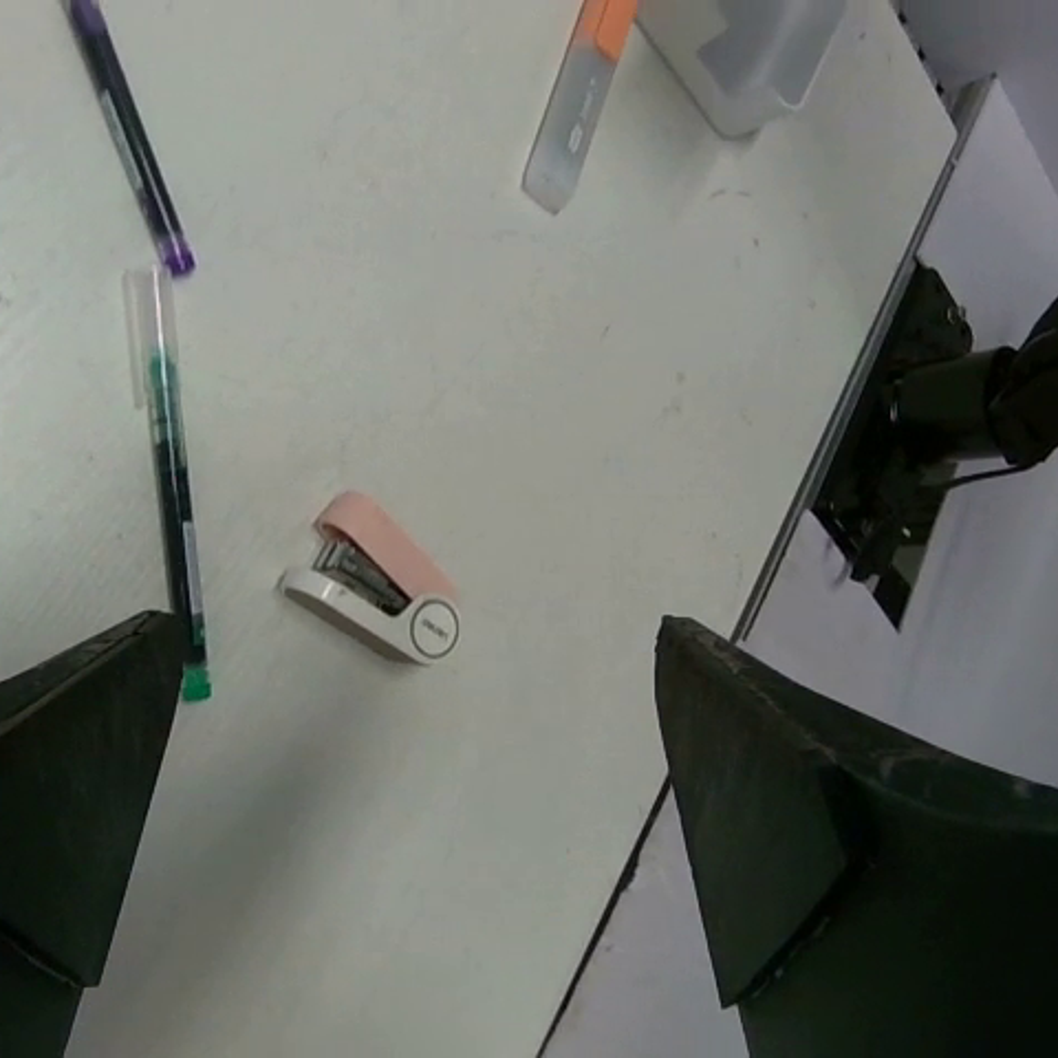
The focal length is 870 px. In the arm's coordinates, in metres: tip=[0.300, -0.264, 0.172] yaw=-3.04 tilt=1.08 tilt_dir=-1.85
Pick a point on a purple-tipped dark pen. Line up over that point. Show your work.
Purple-tipped dark pen: at (91, 42)
Spot straight below the gripper: (152, 617)
Error right in the picture ≈ -0.027 m
Error up in the picture ≈ 0.181 m
Picture right, in the arm's axes = (cos(yaw), sin(yaw)) = (cos(-3.04), sin(-3.04)) = (-0.995, -0.101)
Picture up, in the arm's axes = (-sin(yaw), cos(yaw)) = (0.101, -0.995)
Move = error right × picture right + error up × picture up = -0.027 × (-0.995, -0.101) + 0.181 × (0.101, -0.995) = (0.045, -0.177) m
New position = tip + move = (0.300, -0.264) + (0.045, -0.177) = (0.345, -0.441) m
Distance to move = √(0.045² + (-0.177)²) = 0.183 m
Already lined up (within 0.02 m)? 0.183 ≥ 0.02, so no
